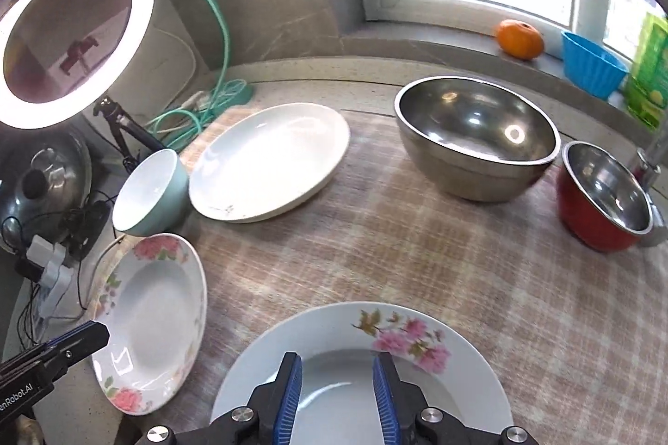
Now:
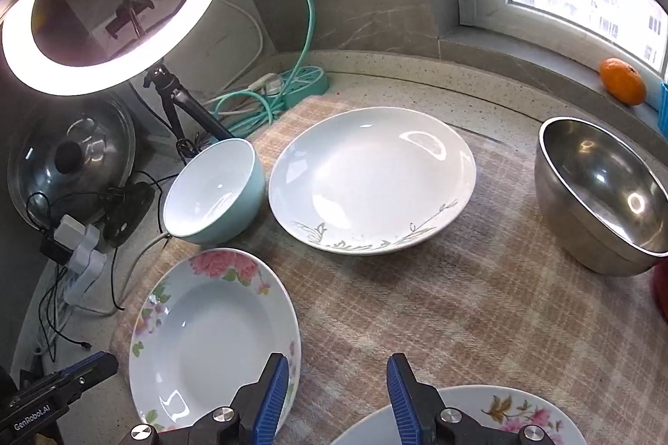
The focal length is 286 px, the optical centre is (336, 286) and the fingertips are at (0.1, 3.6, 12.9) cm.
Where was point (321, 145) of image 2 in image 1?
[230, 144]
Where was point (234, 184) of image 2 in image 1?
[163, 185]
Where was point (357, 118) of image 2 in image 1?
[259, 118]
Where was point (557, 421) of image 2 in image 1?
[436, 330]
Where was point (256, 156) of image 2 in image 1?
[178, 161]
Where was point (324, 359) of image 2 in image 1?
[233, 309]
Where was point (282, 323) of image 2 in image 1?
[197, 283]
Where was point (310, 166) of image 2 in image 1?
[221, 163]
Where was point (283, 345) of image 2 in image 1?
[197, 299]
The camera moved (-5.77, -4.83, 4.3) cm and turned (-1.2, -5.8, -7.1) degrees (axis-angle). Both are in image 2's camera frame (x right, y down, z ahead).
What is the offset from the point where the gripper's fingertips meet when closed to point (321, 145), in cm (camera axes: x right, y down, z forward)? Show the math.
Match in image 1: (230, 144)
Lens distortion: too large to triangulate
Depth by eye ≈ 26.6 cm
Right of the camera ≈ -1.5 cm
Down from the camera ≈ -14.5 cm
From the fingertips = (right, down, depth) − fingertips = (-1.5, -14.5, 26.6) − (0.1, 3.6, 12.9) = (-1.6, -18.1, 13.7) cm
Between the fingers? no
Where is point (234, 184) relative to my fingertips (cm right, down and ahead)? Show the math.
Match in image 1: (163, 185)
Lens distortion: too large to triangulate
Depth by eye ≈ 25.7 cm
Right of the camera ≈ -10.1 cm
Down from the camera ≈ -10.1 cm
From the fingertips = (right, down, depth) − fingertips = (-10.1, -10.1, 25.7) − (0.1, 3.6, 12.9) = (-10.2, -13.7, 12.8) cm
Between the fingers? no
